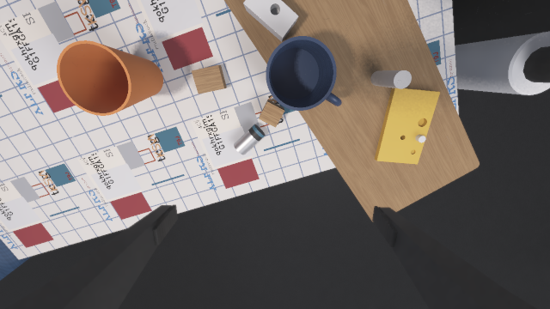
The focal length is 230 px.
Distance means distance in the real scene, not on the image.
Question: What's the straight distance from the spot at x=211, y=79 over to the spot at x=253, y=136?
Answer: 0.108 m

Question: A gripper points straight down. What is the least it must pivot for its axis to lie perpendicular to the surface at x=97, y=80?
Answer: 84 degrees

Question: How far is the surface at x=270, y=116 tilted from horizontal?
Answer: 0 degrees

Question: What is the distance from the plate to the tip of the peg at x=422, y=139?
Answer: 0.009 m

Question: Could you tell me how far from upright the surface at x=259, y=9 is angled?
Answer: 89 degrees

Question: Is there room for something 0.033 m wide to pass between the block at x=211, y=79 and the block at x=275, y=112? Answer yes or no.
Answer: Yes

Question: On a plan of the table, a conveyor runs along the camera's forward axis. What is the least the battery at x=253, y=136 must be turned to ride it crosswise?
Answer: 43 degrees

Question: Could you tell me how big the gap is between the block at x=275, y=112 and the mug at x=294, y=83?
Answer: 0.012 m

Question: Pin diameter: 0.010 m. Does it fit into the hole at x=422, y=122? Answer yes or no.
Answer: Yes

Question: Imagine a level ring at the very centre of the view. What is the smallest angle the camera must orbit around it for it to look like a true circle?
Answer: 19 degrees

